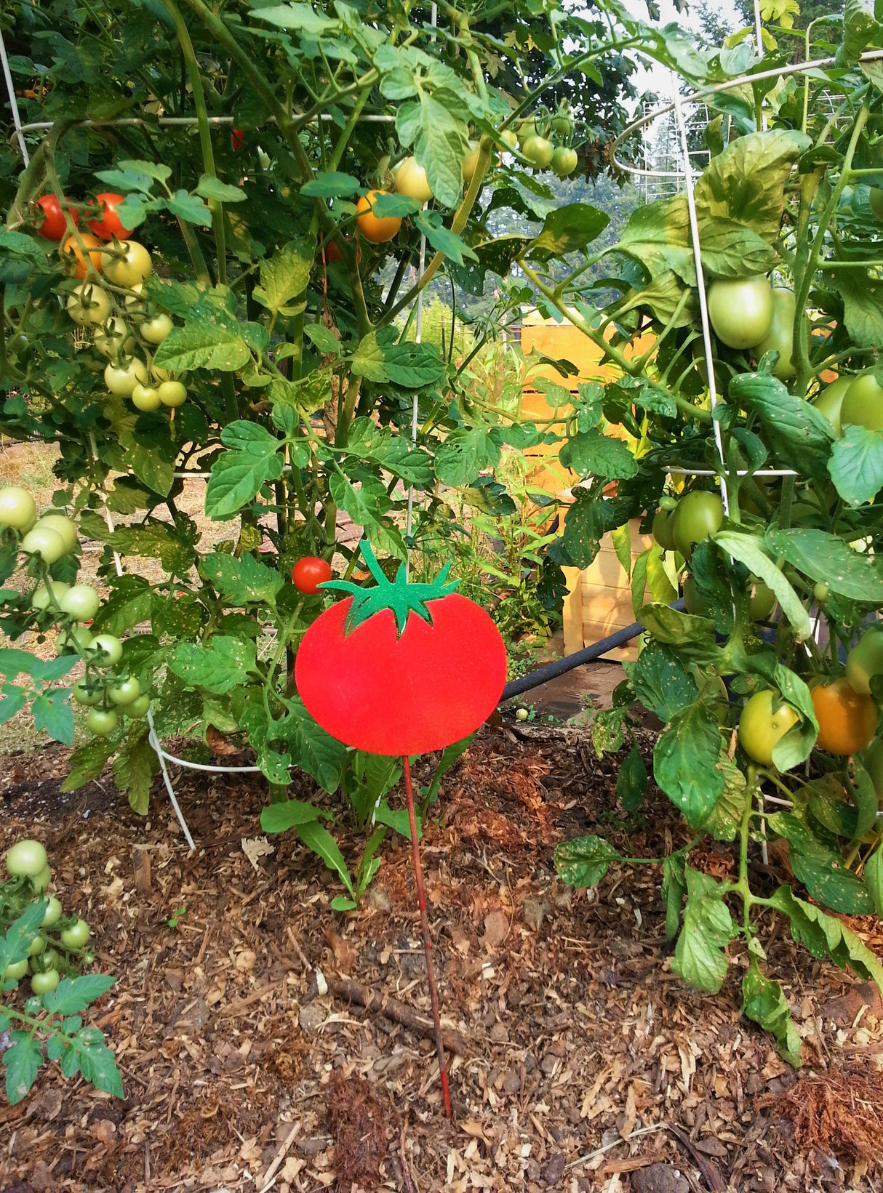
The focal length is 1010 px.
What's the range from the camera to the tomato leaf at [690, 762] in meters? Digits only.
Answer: 0.723
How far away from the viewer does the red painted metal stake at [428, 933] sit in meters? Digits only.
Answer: 0.746
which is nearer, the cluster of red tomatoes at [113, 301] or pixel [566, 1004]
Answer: cluster of red tomatoes at [113, 301]
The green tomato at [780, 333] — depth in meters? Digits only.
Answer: 0.744
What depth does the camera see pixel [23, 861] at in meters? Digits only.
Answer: 0.756
